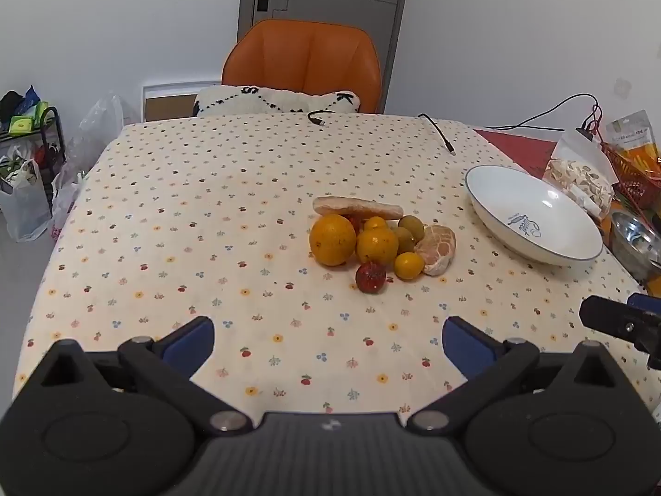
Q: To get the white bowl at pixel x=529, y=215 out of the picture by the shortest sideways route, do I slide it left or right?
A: right
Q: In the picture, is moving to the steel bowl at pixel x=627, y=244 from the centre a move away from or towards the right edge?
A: towards
